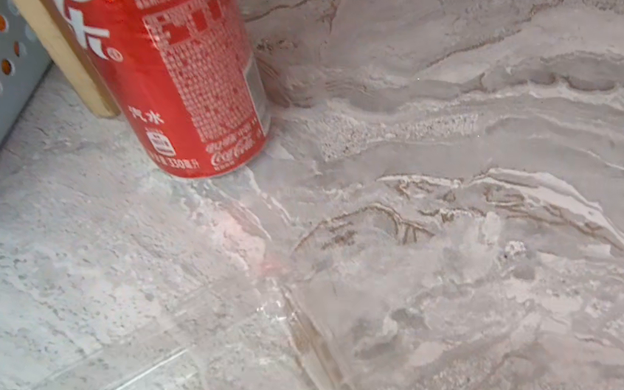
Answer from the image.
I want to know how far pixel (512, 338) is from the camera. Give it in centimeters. about 19.1cm
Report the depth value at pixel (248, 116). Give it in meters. about 0.259m
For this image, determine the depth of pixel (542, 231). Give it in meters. about 0.220m
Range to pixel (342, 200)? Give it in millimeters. about 254mm
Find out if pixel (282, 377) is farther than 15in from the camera no
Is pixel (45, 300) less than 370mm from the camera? yes
